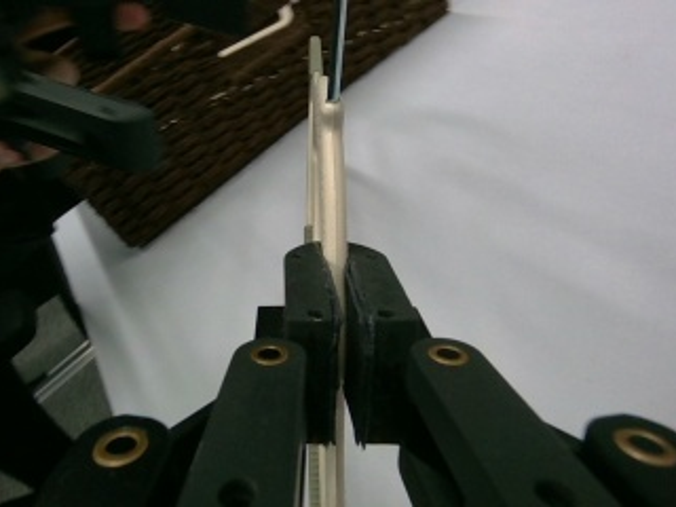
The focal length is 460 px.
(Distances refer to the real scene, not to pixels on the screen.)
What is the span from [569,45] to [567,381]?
0.871ft

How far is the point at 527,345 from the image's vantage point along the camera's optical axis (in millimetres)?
216

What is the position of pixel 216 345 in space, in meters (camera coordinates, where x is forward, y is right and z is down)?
(0.281, -0.076, 0.057)

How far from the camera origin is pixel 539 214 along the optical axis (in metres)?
0.262

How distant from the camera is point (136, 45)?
1.731 feet

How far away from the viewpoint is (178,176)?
14.45 inches

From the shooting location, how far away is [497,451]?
5.4 cm

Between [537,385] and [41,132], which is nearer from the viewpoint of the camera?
[41,132]

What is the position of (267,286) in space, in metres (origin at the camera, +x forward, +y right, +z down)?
(0.299, -0.047, 0.021)

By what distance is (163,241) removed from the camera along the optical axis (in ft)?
1.238

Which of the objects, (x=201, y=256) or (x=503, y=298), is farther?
(x=201, y=256)

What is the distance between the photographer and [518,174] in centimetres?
28.6

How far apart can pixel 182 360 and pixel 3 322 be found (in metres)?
0.235

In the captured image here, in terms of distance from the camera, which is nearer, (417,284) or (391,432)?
(391,432)

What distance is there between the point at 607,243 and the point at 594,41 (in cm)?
18.9

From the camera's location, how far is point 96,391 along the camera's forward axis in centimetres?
137.5

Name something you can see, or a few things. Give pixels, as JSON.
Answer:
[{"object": "hanger", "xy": [332, 180]}]
